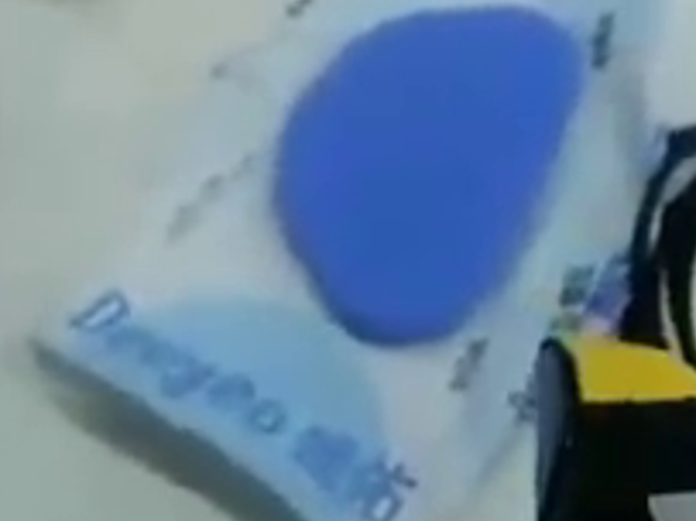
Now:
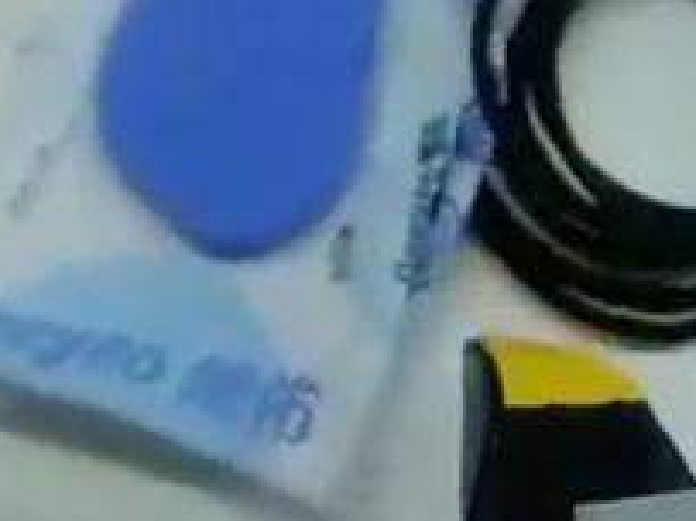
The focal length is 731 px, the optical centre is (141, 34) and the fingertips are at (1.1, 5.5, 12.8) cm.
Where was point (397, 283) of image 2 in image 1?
[509, 408]
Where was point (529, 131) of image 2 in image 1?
[656, 305]
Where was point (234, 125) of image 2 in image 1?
[405, 216]
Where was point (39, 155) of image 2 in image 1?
[207, 184]
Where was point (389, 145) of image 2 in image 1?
[534, 279]
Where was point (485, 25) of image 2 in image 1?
[653, 196]
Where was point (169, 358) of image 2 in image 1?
[289, 417]
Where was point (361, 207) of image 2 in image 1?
[495, 329]
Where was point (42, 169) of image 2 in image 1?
[208, 198]
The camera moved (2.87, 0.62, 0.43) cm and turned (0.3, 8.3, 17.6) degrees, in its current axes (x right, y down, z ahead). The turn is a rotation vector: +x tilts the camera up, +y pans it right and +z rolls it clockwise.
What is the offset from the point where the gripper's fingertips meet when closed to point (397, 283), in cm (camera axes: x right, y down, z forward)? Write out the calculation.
Match in image 1: (509, 408)
Lens distortion: too large to triangulate
Depth by eye ~ 13.3 cm
Right of the camera ~ 5.1 cm
Down from the camera ~ 5.0 cm
From the fingertips = (right, down, depth) - fingertips = (5.1, 5.0, 13.3) - (1.1, 5.5, 12.8) = (4.0, -0.5, 0.5) cm
Would closing now pinch that exact spot? maybe
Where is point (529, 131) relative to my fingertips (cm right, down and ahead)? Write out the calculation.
Match in image 1: (656, 305)
Lens distortion: too large to triangulate
Depth by eye ~ 14.0 cm
Right of the camera ~ 8.3 cm
Down from the camera ~ 2.1 cm
From the fingertips = (right, down, depth) - fingertips = (8.3, 2.1, 14.0) - (1.1, 5.5, 12.8) = (7.2, -3.4, 1.2) cm
Would closing now pinch that exact spot? no
